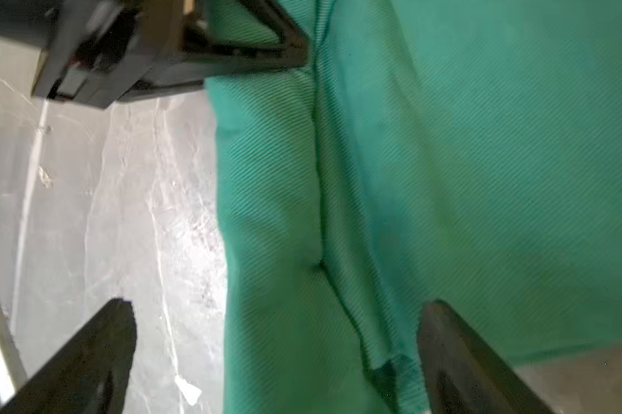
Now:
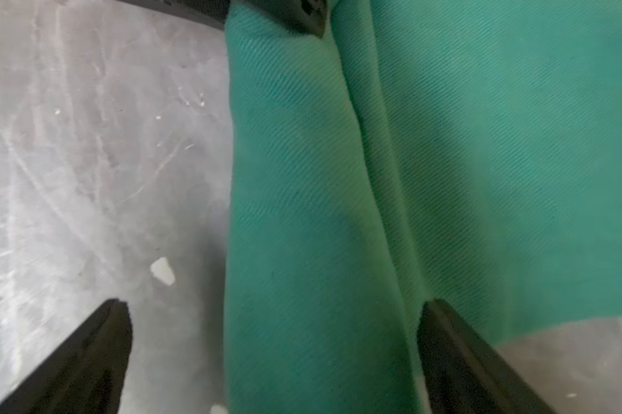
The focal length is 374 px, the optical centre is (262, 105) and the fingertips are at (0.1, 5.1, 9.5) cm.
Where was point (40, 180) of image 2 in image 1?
[170, 232]
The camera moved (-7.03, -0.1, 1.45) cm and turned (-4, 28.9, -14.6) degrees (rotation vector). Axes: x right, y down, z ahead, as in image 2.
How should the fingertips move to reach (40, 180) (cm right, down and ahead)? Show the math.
Match in image 1: (170, 232)
Lens distortion: small
Without the rotation = (170, 232) rotated by (4, -28.9, 14.6) degrees = (-116, 176)
Parallax in x = -116 − 40 = -156 px
Pixels from centre = -116 − 262 = -378 px
Depth = (focal length × move right − pixels from centre × move ahead) / parallax = (374 × (-7.03) − (-378) × 1.45) / (-156) = (-2629.22 − (-548.1)) / (-156) = -2081.12 / (-156) = 13.3 cm
Right of the camera ≈ -7.9 cm
Down from the camera ≈ 2.5 cm
From the fingertips = (right, down, depth) − fingertips = (-7.9, 2.5, 13.3) − (0.1, 5.1, 9.5) = (-8.0, -2.6, 3.8) cm
Between the fingers? no
